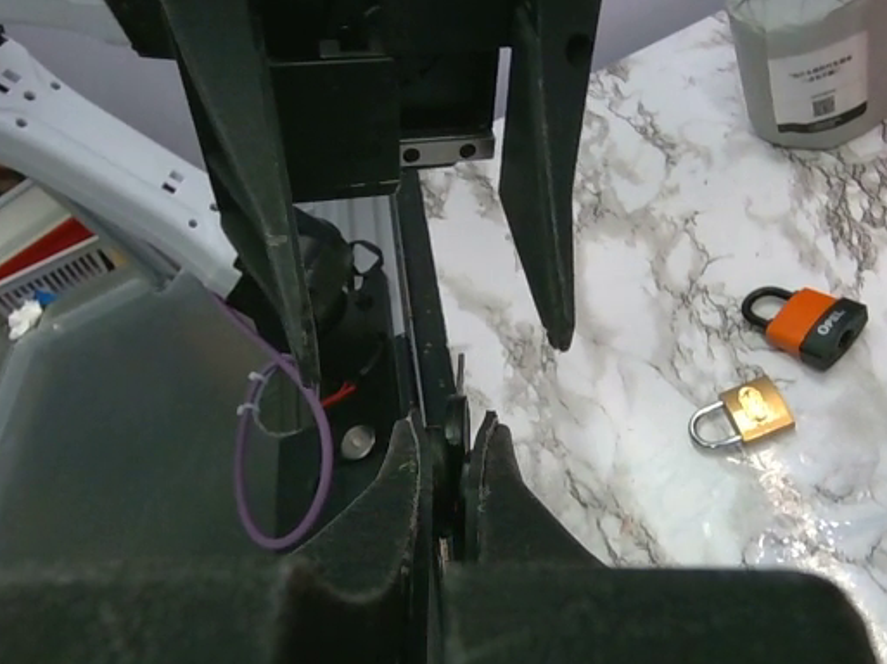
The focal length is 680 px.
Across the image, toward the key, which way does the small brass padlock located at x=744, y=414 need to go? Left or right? left
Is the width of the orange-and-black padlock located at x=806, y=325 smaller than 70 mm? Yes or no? Yes.
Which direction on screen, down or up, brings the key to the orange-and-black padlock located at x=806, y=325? up
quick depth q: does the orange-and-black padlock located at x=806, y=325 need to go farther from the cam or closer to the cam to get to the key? closer
